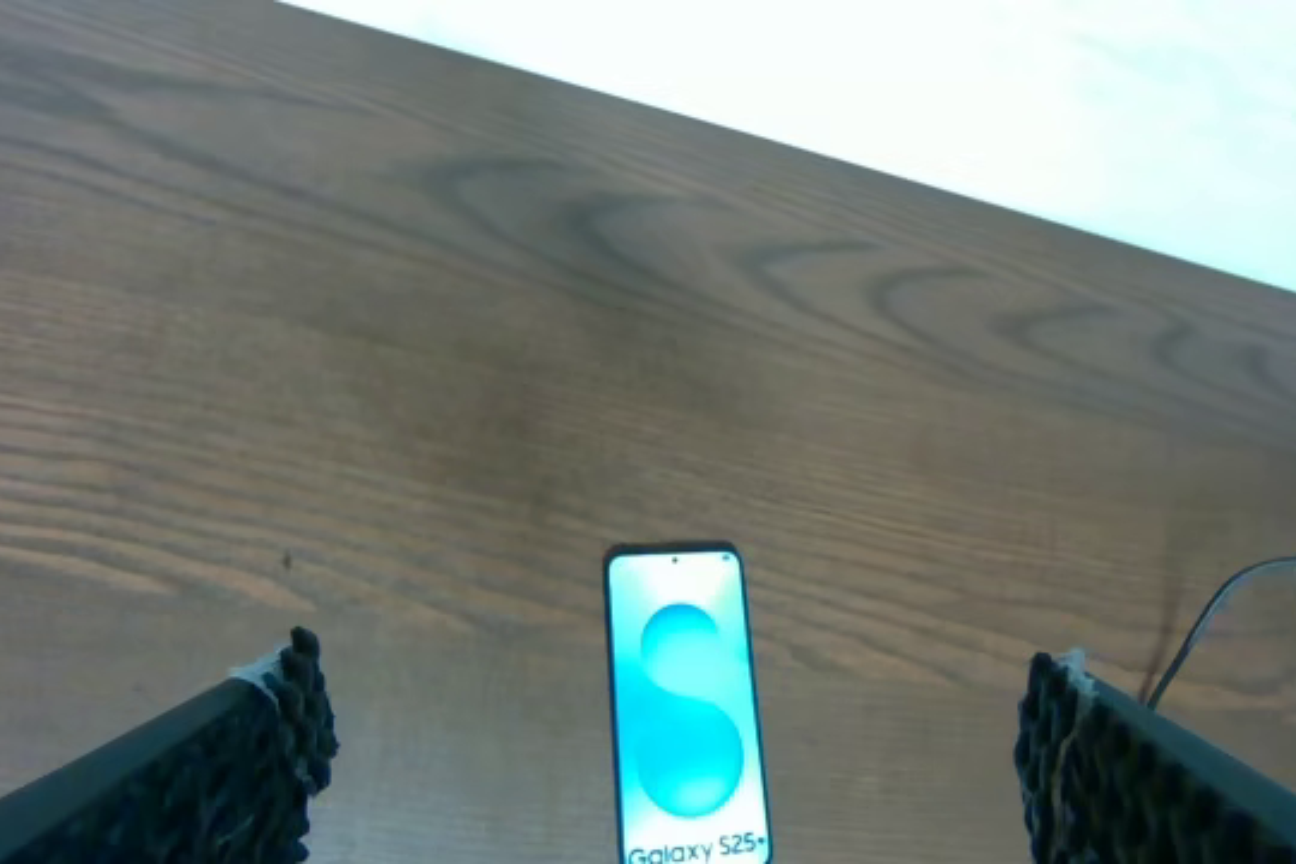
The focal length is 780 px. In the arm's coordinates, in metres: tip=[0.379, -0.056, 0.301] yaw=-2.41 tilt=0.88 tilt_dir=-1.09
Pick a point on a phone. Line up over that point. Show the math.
Phone: at (690, 778)
Where the gripper would land: (487, 738)
Gap right in the picture ≈ 0.098 m
Gap up in the picture ≈ -0.017 m
Picture right, in the arm's axes = (cos(yaw), sin(yaw)) = (cos(-2.41), sin(-2.41)) = (-0.744, -0.668)
Picture up, in the arm's axes = (-sin(yaw), cos(yaw)) = (0.668, -0.744)
Move = gap right × picture right + gap up × picture up = 0.098 × (-0.744, -0.668) + (-0.017) × (0.668, -0.744) = (-0.084, -0.053) m
New position = tip + move = (0.379, -0.056) + (-0.084, -0.053) = (0.295, -0.109) m
Length of the move = √((-0.084)² + (-0.053)²) = 0.099 m
Lined up already (within 0.02 m)? 0.099 ≥ 0.02, so no
